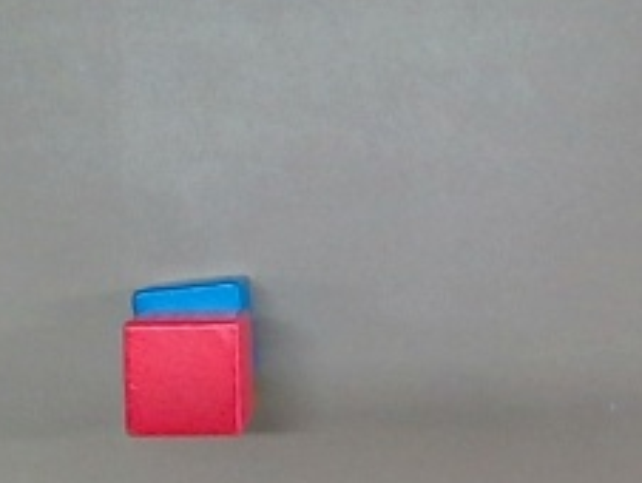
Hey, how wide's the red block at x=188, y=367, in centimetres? I'd say 5.2 cm.
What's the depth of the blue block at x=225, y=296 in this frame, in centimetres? Roughly 50.8 cm from the viewpoint.
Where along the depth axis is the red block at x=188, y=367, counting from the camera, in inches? Roughly 18.0 in from the viewpoint.
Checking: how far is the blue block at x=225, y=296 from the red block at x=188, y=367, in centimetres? Close to 6.0 cm.
